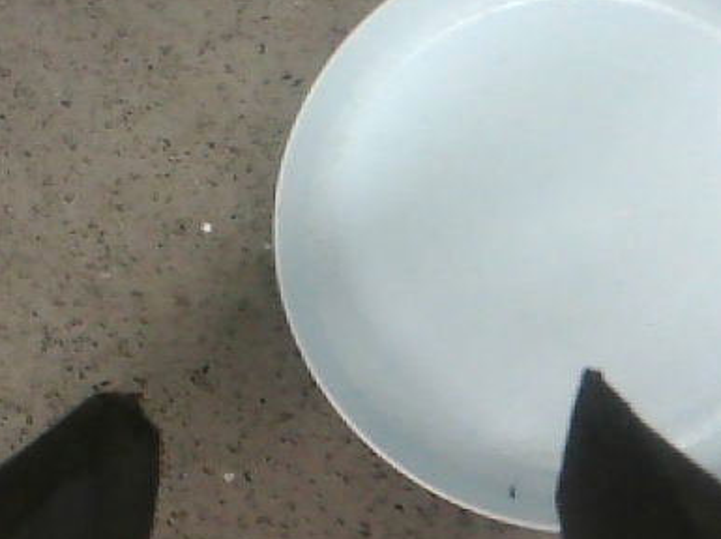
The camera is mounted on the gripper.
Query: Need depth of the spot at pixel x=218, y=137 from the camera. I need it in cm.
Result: about 30.7 cm
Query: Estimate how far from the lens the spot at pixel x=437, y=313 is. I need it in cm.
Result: about 28.7 cm
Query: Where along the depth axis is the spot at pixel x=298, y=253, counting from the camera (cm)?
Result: about 28.4 cm
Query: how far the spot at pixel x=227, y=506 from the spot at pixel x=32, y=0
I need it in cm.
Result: about 18.7 cm
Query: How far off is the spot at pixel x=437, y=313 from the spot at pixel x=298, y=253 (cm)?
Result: about 4.7 cm
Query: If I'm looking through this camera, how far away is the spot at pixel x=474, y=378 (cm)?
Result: about 28.3 cm
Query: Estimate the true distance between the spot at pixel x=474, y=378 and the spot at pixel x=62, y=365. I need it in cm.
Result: about 13.3 cm
